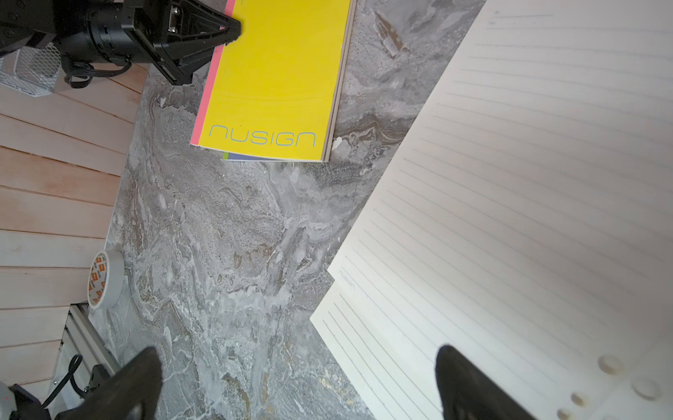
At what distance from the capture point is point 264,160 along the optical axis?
30.3 centimetres

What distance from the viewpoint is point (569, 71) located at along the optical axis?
17.7 centimetres

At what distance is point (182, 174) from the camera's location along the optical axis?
0.393 metres

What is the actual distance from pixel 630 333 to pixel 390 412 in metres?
0.133

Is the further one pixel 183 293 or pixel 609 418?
pixel 183 293

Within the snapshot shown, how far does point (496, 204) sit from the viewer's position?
186 mm

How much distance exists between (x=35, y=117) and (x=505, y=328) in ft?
2.336

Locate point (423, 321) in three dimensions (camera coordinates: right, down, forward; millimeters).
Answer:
(56, 69, 197)

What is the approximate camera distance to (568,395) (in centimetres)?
15.8

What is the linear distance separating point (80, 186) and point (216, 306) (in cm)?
44.2

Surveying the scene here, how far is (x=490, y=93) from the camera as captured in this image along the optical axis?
19.7 cm

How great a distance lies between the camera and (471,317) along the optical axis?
18.4 centimetres

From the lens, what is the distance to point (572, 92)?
175 mm

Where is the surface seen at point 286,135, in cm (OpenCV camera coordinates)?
(-5.1, -6.9, 27.1)

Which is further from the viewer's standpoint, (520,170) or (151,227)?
(151,227)

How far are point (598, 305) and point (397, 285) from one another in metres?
0.101

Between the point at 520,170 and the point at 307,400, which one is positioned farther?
the point at 307,400

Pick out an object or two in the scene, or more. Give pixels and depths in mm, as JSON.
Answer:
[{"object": "tape roll", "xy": [104, 279], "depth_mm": 427}]
